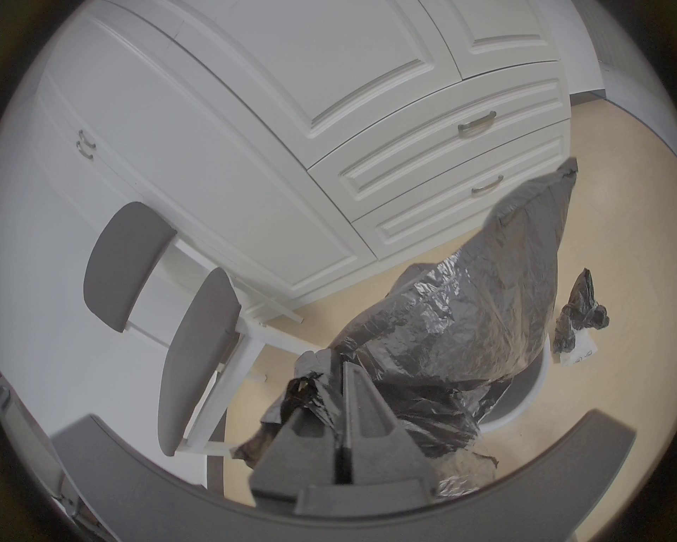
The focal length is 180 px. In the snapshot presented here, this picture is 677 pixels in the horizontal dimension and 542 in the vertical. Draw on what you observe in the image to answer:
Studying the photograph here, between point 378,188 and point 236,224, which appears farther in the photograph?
point 236,224

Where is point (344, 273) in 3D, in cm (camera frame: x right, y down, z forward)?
(2.3, 0.9, 65.9)

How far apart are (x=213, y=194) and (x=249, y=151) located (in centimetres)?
15.4

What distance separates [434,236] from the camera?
0.540m

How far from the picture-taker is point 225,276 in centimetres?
41.7

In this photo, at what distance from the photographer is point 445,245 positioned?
1.849 feet

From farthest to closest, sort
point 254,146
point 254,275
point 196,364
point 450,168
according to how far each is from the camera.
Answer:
point 254,275
point 450,168
point 254,146
point 196,364

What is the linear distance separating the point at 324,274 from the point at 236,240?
31.7 cm

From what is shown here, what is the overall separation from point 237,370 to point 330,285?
19.07 inches

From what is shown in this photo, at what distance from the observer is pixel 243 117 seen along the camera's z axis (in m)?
0.270

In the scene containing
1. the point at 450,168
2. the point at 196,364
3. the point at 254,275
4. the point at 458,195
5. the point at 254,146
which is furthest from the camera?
the point at 254,275

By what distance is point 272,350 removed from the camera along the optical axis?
802 millimetres

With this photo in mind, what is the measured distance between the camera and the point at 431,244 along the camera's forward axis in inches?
22.29

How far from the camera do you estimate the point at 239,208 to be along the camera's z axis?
0.430m

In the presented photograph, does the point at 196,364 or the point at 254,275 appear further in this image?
the point at 254,275

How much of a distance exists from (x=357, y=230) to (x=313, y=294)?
35.6cm

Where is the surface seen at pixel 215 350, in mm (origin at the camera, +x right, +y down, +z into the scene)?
(-178, 114, 222)

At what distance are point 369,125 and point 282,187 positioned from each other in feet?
0.782

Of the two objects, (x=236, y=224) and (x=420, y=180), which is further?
(x=236, y=224)

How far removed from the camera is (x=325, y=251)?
567 mm

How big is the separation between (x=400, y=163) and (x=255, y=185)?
34.2 centimetres

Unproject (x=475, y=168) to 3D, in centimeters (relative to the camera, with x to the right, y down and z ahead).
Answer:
(35.4, -26.4, 36.2)

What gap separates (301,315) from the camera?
0.807 metres
